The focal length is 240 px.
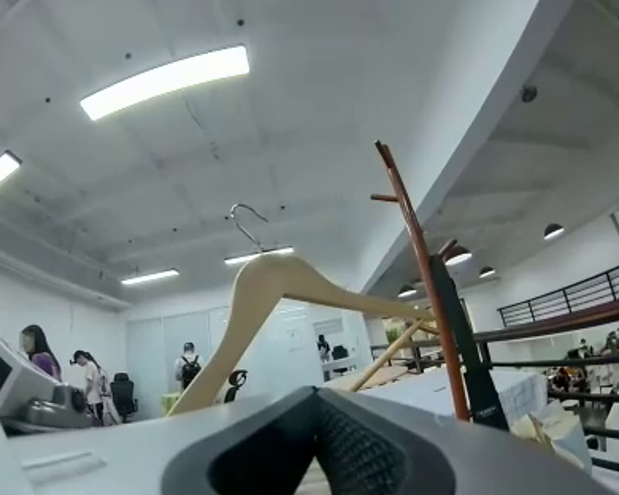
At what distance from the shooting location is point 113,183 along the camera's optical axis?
2.955m

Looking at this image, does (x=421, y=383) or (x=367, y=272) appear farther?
(x=367, y=272)

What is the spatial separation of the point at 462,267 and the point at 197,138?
22.799 ft

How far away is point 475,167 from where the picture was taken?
12.107 ft

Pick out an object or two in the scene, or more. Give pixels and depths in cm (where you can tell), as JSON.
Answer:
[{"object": "hanger", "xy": [265, 292]}, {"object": "pegs", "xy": [394, 199], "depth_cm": 66.9}, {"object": "pole", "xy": [435, 294], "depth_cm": 52.5}]

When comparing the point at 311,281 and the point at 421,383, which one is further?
the point at 421,383

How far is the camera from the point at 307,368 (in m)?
4.157

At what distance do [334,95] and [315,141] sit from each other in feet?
2.351

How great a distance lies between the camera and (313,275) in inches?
8.95

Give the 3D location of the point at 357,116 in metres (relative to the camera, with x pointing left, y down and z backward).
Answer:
(-0.594, -1.664, -2.830)

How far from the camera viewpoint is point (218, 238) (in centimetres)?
453.9

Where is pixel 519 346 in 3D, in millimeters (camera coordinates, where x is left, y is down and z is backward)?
(-5091, 2291, -4284)

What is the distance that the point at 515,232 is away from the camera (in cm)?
503.7

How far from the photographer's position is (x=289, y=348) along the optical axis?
4328mm

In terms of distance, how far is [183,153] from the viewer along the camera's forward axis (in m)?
2.878

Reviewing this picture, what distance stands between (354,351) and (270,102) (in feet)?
14.313

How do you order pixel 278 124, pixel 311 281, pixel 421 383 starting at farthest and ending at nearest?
pixel 278 124
pixel 421 383
pixel 311 281

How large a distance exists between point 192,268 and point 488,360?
5.442 metres
